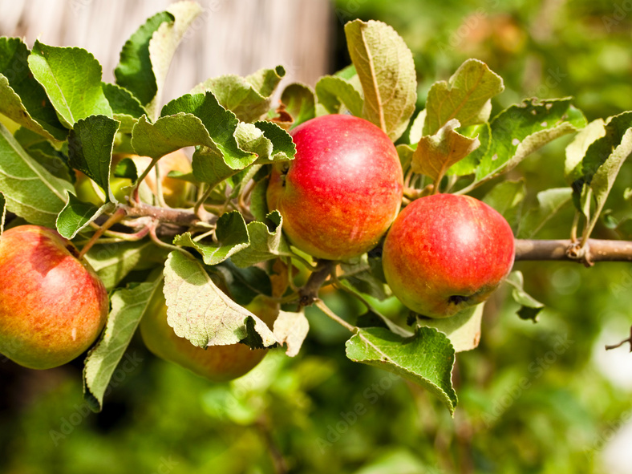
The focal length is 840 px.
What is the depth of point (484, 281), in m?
0.416
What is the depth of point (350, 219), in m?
0.412
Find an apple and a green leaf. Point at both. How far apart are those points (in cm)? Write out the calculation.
Apple: pixel (338, 187), depth ≈ 41.0 cm
Green leaf: pixel (9, 167), depth ≈ 41.9 cm
Offset in the image plane ≈ 16.5 cm
Depth offset = 41.9 - 41.0 = 0.9 cm
Straight-line distance = √(offset in the image plane² + depth offset²) = √(16.5² + 0.9²) = 16.5 cm
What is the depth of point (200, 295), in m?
0.406
